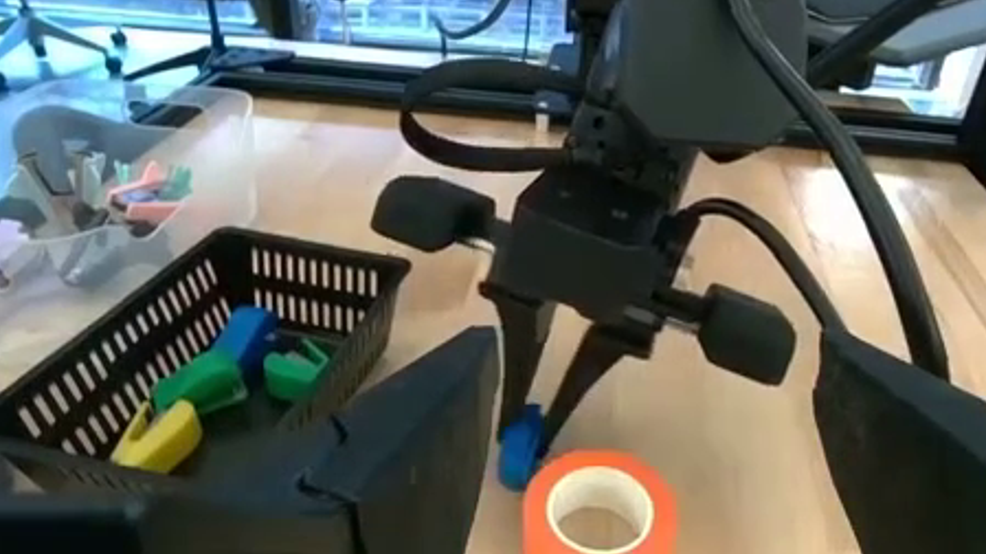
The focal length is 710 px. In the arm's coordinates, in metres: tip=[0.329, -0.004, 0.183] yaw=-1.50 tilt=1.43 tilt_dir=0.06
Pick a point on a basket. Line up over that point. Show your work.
Basket: at (55, 423)
Where the gripper would land: below the picture
Offset right in the picture: about -0.214 m
Offset up in the picture: about 0.129 m
Picture right, in the arm's axes = (cos(yaw), sin(yaw)) = (cos(-1.50), sin(-1.50)) = (0.071, -0.997)
Picture up, in the arm's axes = (-sin(yaw), cos(yaw)) = (0.997, 0.071)
Move = offset right * picture right + offset up * picture up = -0.214 * (0.071, -0.997) + 0.129 * (0.997, 0.071) = (0.113, 0.223) m
Target = tip + move = (0.329, -0.004) + (0.113, 0.223) = (0.442, 0.219) m
Distance to move = sqrt(0.113^2 + 0.223^2) = 0.250 m
Lined up before the move (within 0.02 m)? 0.250 >= 0.02, so no
